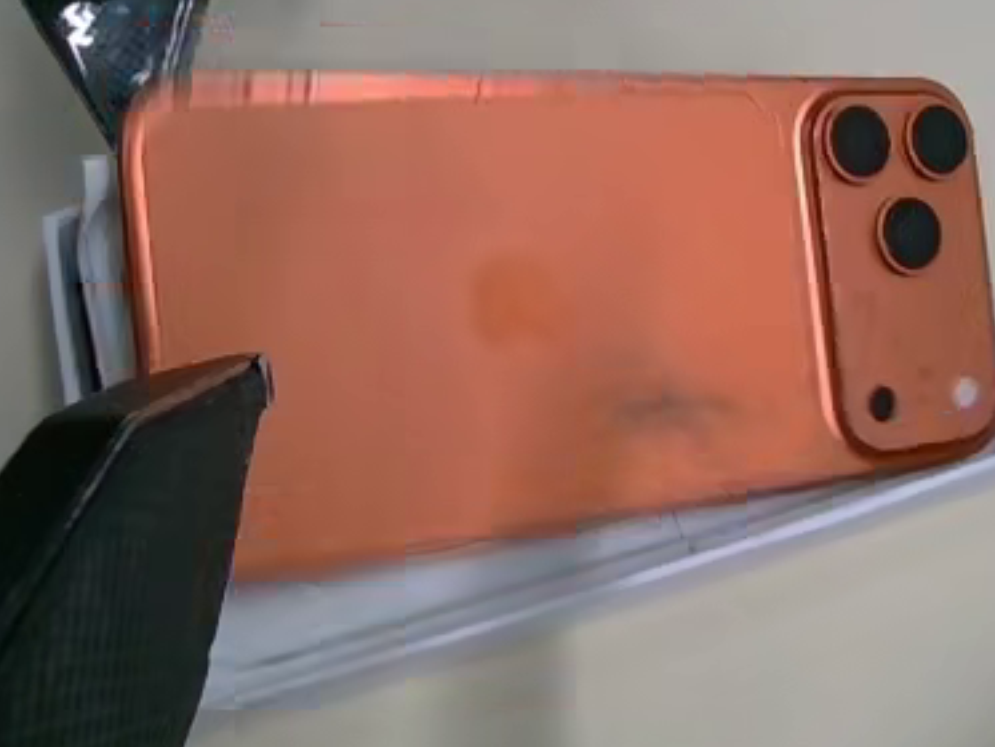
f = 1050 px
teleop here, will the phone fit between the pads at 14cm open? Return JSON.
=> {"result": true}
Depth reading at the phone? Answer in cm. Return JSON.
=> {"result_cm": 15.0}
